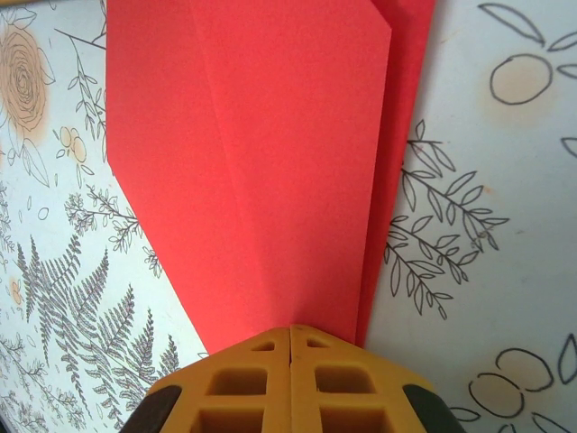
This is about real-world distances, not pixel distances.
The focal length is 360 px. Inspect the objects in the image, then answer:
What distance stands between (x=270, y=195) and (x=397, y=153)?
3.0 centimetres

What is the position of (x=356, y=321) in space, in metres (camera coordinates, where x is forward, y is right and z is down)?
(0.081, 0.015, 0.024)

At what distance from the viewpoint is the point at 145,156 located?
4.37 inches

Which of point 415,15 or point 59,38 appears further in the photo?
point 59,38

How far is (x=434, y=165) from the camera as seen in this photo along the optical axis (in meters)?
0.068

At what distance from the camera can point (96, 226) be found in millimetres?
140

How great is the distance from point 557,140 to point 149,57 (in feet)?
0.325

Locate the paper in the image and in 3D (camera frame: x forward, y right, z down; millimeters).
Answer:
(270, 153), at (81, -4, -14)

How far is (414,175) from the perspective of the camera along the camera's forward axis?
70mm

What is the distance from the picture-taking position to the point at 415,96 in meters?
0.067

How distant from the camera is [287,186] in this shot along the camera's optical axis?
80 mm

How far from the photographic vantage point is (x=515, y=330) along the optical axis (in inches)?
2.58

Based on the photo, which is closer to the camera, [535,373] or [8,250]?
[535,373]

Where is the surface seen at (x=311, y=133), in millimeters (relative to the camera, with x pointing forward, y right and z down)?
(74, 5, -17)

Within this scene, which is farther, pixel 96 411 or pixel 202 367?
pixel 96 411

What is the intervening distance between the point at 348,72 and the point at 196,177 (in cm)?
5.1

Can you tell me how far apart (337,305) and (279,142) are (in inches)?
1.54

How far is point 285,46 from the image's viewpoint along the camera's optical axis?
74 mm
